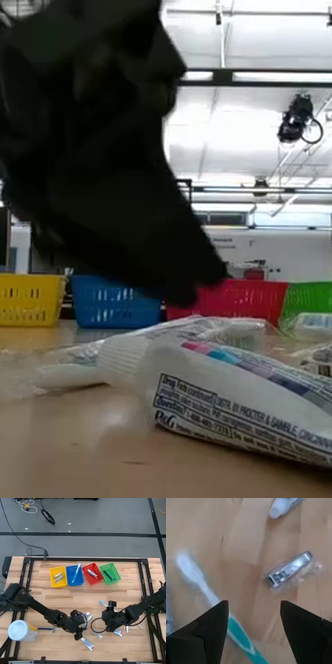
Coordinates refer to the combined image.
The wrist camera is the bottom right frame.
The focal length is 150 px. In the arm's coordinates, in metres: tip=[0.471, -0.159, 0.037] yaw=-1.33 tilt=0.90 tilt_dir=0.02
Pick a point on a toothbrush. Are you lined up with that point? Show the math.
Toothbrush: at (208, 597)
Where the gripper would land if lowered vertically: (242, 622)
Gap right in the image ≈ -0.034 m
Gap up in the image ≈ 0.013 m
Image right, in the arm's axes = (cos(yaw), sin(yaw)) = (cos(-1.33), sin(-1.33)) = (0.238, -0.971)
Image up, in the arm's axes = (-sin(yaw), cos(yaw)) = (0.971, 0.238)
Move = gap right * image right + gap up * image up = -0.034 * (0.238, -0.971) + 0.013 * (0.971, 0.238) = (0.005, 0.036) m
Goal = tip + move = (0.471, -0.159) + (0.005, 0.036) = (0.476, -0.123) m
Distance to move = sqrt(0.005^2 + 0.036^2) = 0.036 m
Lined up (within 0.02 m)? 0.036 >= 0.02, so no
